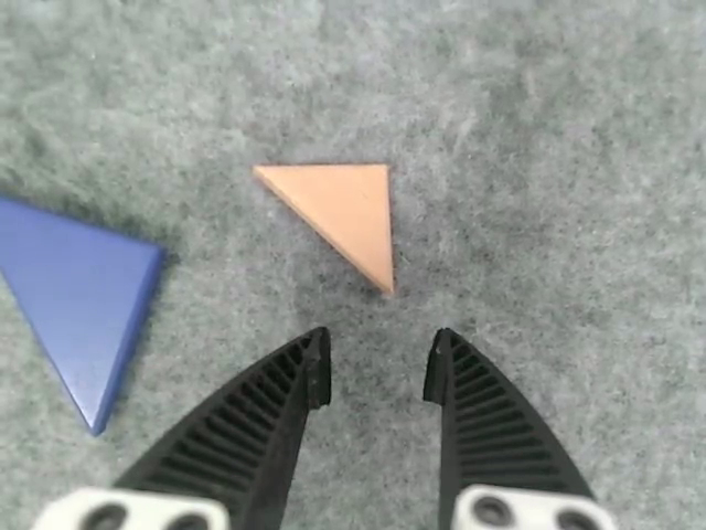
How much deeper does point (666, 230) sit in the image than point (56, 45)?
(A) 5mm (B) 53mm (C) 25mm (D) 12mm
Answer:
(C)
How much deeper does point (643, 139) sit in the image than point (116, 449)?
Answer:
24mm
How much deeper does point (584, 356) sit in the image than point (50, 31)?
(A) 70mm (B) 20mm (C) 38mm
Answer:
(B)
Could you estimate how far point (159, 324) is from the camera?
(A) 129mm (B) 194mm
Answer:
(A)
